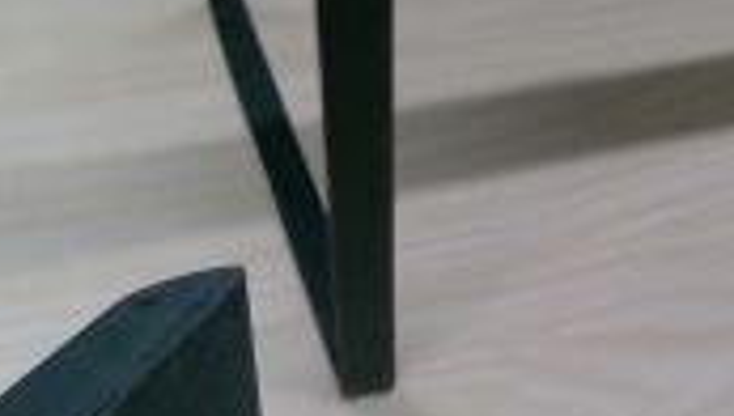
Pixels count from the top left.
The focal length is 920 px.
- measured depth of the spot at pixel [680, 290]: 23.2 cm
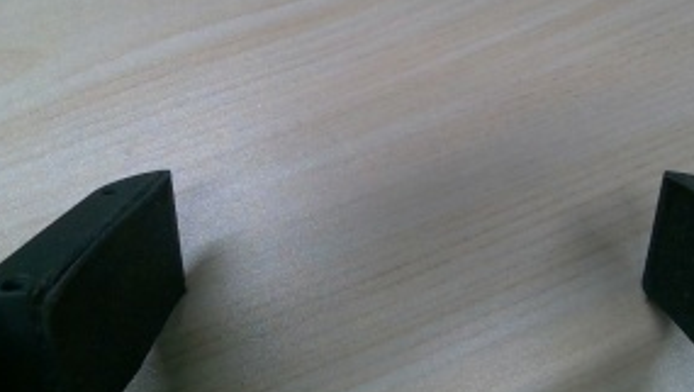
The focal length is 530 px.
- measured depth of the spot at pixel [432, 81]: 14.0 cm
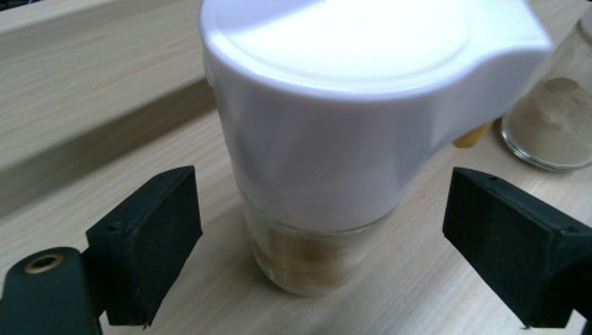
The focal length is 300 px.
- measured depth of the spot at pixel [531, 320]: 6.8 cm
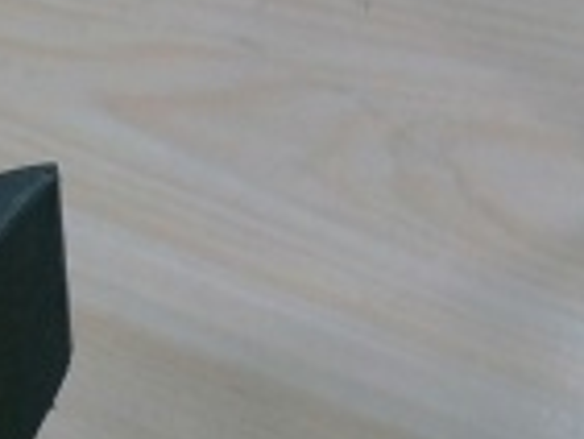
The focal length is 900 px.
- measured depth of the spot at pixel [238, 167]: 21.2 cm
